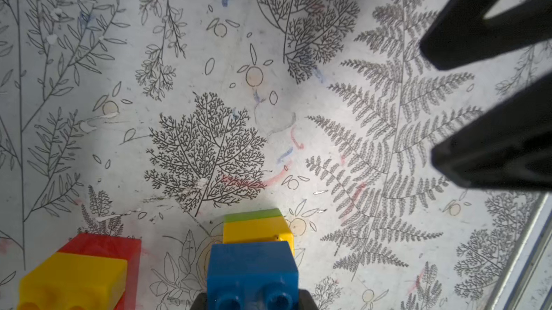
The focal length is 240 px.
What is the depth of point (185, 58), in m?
0.11
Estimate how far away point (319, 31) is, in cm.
11.9
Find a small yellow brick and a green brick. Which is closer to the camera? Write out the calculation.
Small yellow brick: at (72, 289), depth ≈ 8.9 cm
Green brick: at (270, 212), depth ≈ 13.0 cm
Depths: 8.9 < 13.0
Answer: small yellow brick
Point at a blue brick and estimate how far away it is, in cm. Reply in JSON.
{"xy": [251, 276], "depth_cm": 7.8}
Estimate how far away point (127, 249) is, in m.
0.12
